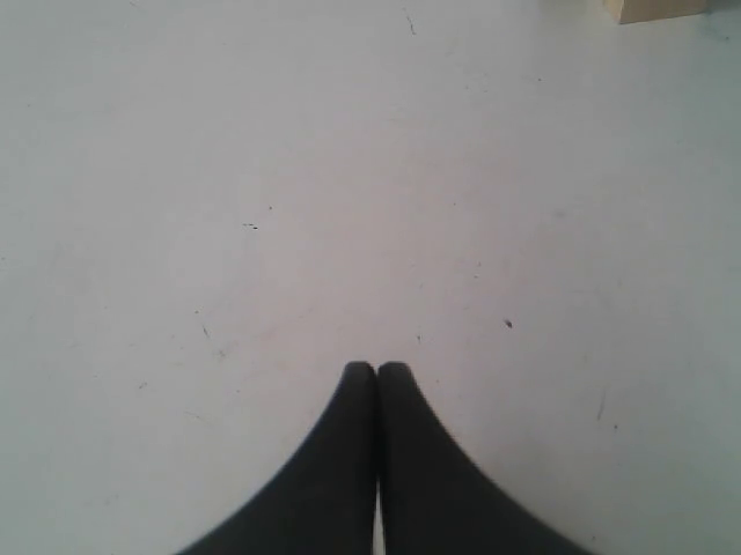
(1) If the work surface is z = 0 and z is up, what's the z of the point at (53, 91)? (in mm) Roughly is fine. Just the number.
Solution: 0
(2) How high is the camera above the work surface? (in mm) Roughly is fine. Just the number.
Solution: 210
